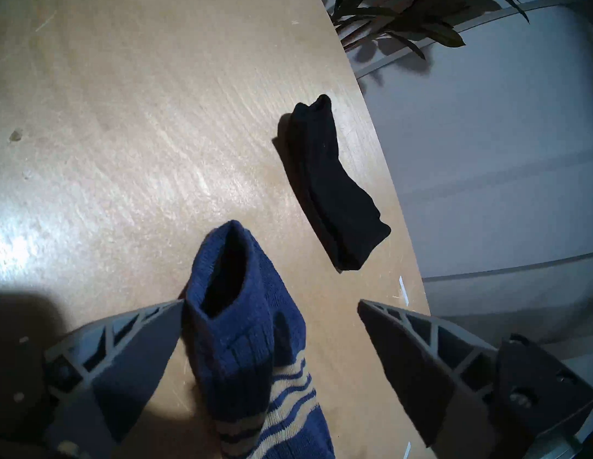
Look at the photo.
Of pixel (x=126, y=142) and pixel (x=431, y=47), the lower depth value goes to pixel (x=126, y=142).
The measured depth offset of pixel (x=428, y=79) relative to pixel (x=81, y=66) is 4.3 feet.
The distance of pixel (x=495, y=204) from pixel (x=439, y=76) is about 2.5 feet.
